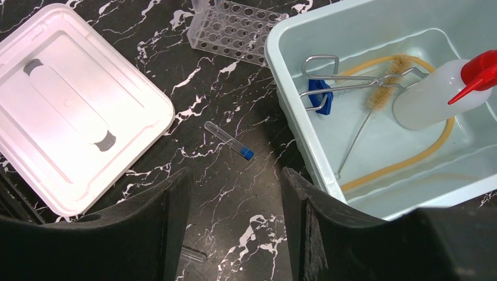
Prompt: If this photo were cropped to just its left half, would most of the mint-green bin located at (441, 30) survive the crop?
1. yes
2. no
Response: 2

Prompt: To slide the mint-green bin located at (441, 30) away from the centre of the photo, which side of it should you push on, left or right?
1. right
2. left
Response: 2

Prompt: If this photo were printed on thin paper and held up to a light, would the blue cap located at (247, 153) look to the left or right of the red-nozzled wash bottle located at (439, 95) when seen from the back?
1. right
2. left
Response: 1

